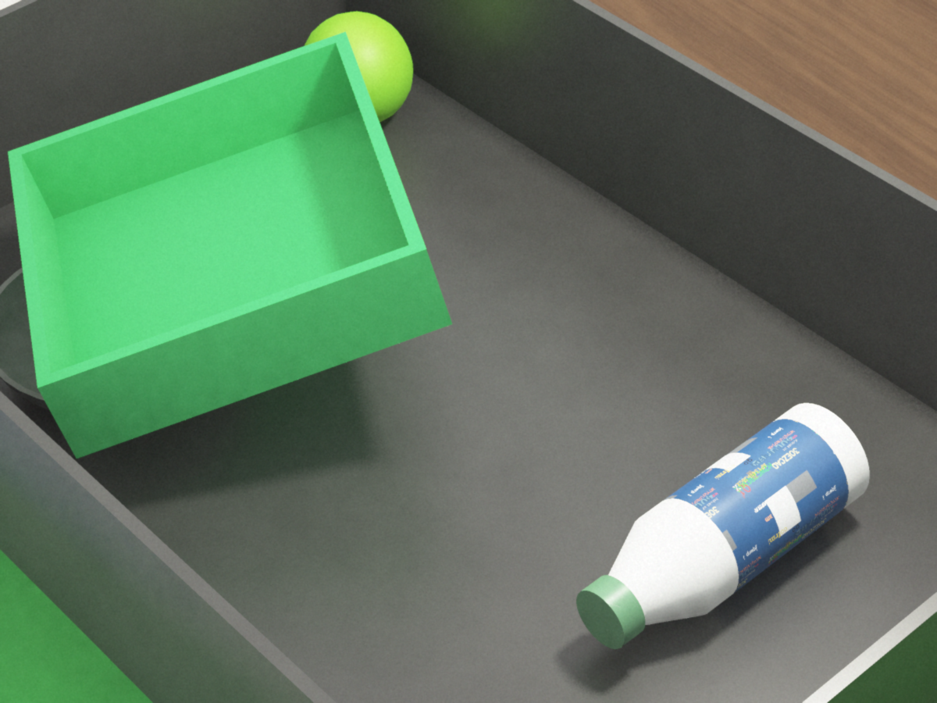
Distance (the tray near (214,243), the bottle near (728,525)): 308 mm
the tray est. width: 186 mm
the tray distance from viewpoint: 1060 mm
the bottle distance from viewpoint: 926 mm
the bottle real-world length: 156 mm
